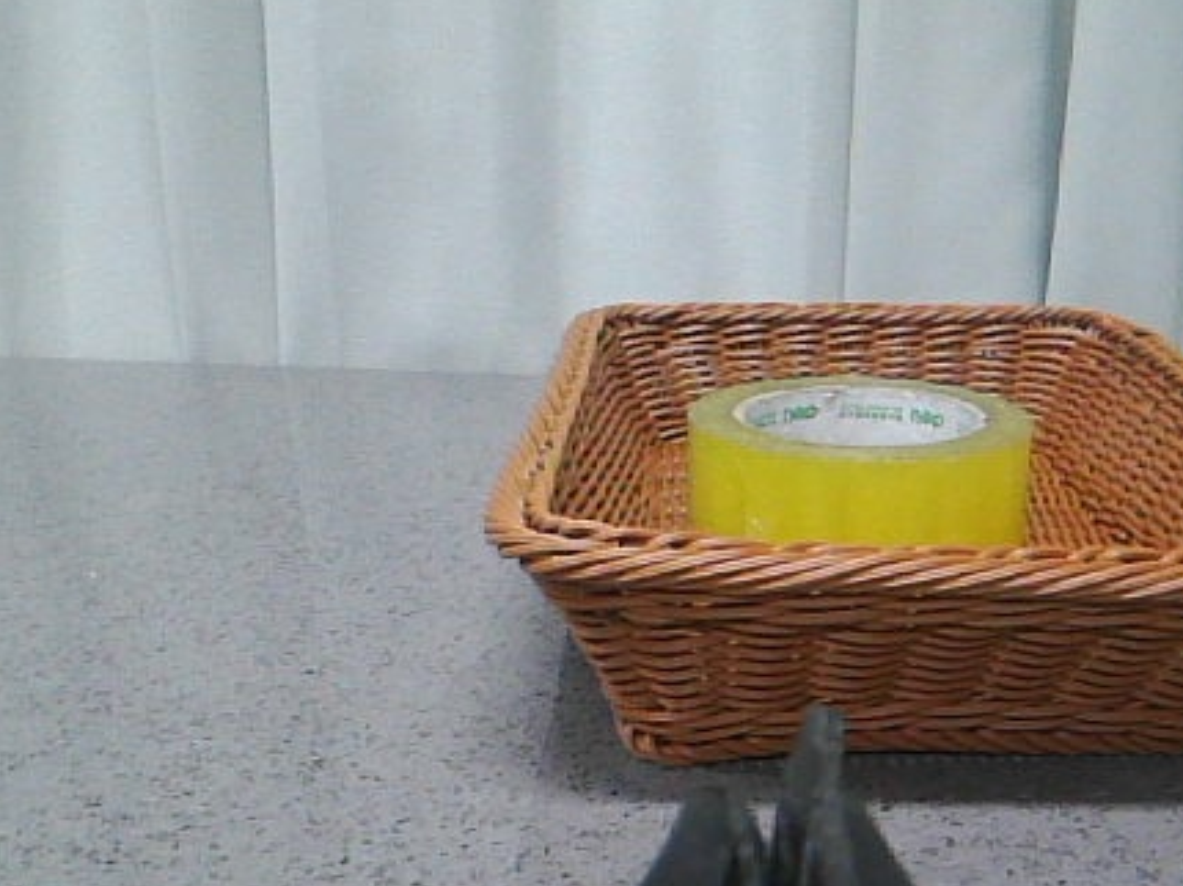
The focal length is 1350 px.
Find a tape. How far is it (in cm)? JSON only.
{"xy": [793, 458], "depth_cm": 39.1}
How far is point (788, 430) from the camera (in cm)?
45.8
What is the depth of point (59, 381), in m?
0.713
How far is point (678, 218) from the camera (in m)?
0.749
